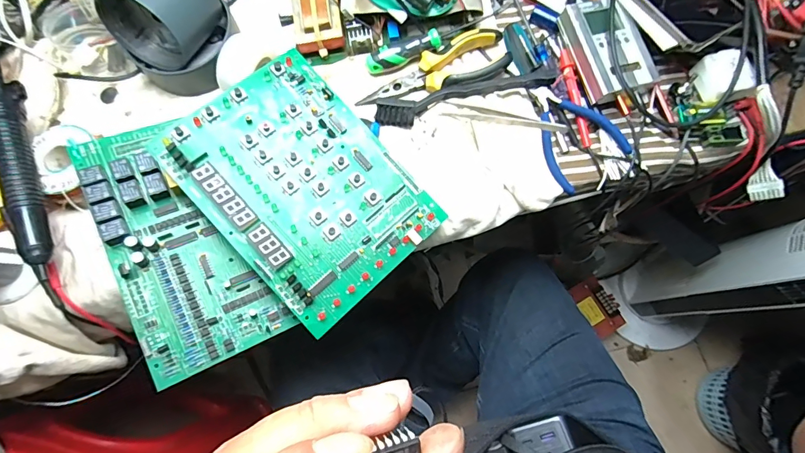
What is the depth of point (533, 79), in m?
0.40
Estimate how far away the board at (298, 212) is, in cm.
36.4
